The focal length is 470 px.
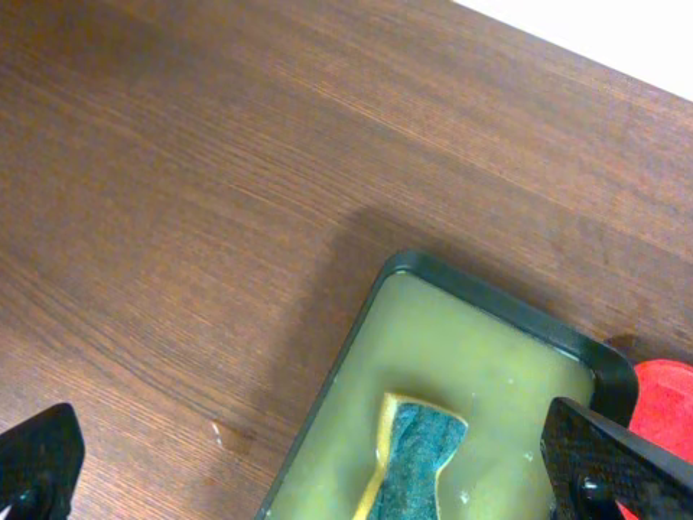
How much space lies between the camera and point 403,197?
0.379 metres

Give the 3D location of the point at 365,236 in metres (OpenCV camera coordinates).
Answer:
(0.014, -0.019, 0.367)

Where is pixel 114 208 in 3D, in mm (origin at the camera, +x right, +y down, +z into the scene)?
(-179, -40, 350)

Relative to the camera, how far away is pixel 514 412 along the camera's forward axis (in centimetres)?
34.3

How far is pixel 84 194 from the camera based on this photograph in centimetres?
35.1

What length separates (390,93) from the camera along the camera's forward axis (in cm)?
40.2

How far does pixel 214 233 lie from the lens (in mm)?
354

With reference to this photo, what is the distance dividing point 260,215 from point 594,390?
0.279 meters

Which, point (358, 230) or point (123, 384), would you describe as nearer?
point (123, 384)

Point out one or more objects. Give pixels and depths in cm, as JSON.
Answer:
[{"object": "blue-and-yellow sponge", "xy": [416, 462], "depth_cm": 32.1}]

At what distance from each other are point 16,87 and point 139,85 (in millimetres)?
100

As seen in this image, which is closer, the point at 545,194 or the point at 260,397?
the point at 260,397

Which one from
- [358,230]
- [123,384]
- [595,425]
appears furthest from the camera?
[358,230]

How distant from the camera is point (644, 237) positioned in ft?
1.293

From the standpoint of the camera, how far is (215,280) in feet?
1.134

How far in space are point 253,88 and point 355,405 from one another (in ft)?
0.875

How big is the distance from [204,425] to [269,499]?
66mm

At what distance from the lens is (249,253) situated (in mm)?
354
